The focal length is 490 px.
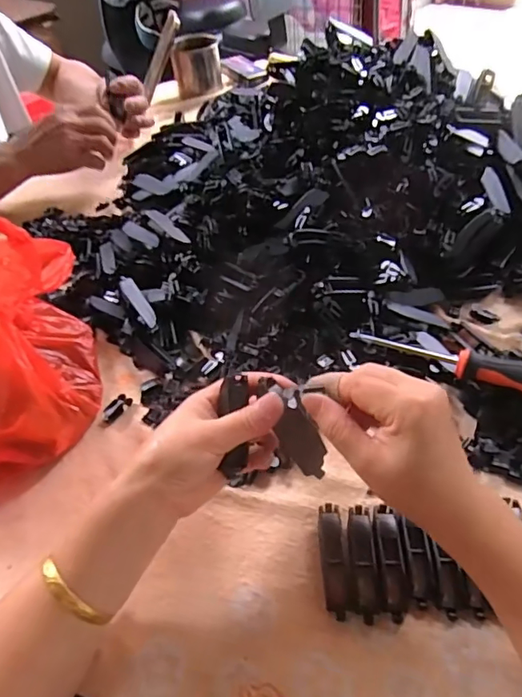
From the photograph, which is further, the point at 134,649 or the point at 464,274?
the point at 464,274

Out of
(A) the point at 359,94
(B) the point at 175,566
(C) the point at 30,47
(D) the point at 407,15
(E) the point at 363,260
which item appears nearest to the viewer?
(B) the point at 175,566

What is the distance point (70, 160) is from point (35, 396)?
423mm

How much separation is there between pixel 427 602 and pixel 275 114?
0.530 m

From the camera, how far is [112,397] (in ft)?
1.527

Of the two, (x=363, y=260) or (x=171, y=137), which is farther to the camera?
(x=171, y=137)

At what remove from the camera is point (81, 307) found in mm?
547

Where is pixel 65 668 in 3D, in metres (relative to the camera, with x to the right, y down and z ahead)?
(-0.117, 0.192, 0.295)

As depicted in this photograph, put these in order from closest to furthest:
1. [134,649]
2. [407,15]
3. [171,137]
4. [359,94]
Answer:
[134,649]
[359,94]
[171,137]
[407,15]

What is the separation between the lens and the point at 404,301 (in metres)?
0.482

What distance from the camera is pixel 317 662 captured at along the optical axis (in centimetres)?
31.5

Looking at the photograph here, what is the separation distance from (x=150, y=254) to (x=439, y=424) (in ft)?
1.238

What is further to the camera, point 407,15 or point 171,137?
point 407,15

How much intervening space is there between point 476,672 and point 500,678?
0.014 m

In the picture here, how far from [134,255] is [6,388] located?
21.7 cm

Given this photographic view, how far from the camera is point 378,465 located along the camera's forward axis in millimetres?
282

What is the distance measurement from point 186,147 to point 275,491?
1.653 feet

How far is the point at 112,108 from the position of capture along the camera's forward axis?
0.755 meters

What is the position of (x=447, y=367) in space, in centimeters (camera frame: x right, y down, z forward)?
(17.2, 1.7, 45.4)

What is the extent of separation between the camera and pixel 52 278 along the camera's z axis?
51.7 cm

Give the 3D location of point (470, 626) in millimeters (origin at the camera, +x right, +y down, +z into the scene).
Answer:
(137, 182, 324)

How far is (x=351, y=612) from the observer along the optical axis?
1.093 feet

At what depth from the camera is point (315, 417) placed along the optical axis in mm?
307
